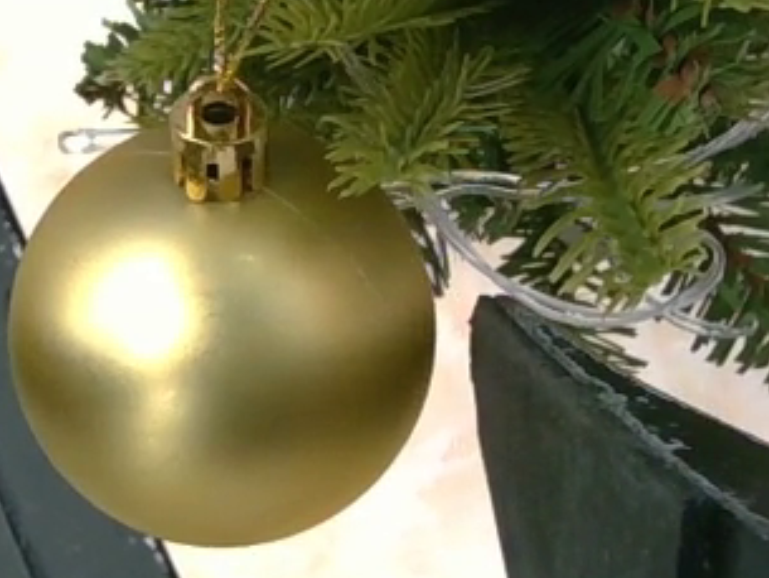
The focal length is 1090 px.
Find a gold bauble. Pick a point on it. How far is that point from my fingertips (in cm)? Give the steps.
Where the fingertips would meet: at (201, 320), depth: about 14.9 cm
Gold bauble: at (218, 314), depth: about 12.7 cm
Forward = object depth - fingertip depth = 12.7 - 14.9 = -2.2 cm
Right of the fingertips: about 0.3 cm
Down from the fingertips: about -0.4 cm
Straight-line distance = sqrt(forward^2 + right^2 + down^2) = sqrt((-2.2)^2 + 0.3^2 + (-0.4)^2) = 2.3 cm
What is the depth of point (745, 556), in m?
0.070
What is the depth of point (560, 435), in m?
0.107
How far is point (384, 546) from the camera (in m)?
0.468
